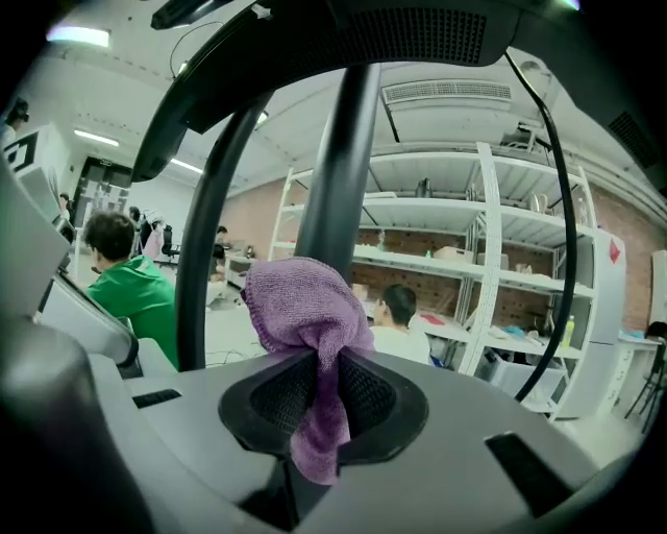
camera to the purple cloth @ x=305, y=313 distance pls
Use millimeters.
About 97 mm from the camera.
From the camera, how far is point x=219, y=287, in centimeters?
Close to 182.0 cm.
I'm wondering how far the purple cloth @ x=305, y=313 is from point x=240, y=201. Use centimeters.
About 453.0 cm apart.
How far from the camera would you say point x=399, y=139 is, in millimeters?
About 1524 mm.
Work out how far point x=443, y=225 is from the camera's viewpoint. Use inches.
Its depth is about 48.3 in.
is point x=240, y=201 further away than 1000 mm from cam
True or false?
True.
